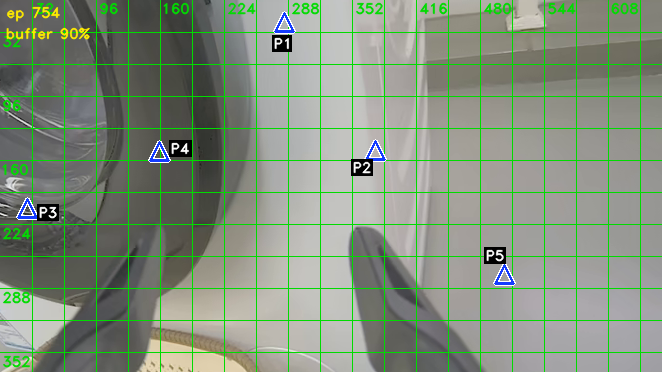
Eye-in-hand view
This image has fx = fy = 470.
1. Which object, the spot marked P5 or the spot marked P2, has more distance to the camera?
the spot marked P5
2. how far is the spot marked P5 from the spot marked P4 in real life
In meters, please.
0.540 m
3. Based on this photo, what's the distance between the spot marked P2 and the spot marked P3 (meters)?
0.308 m
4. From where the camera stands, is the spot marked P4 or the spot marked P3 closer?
the spot marked P4
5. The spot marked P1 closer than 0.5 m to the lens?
yes
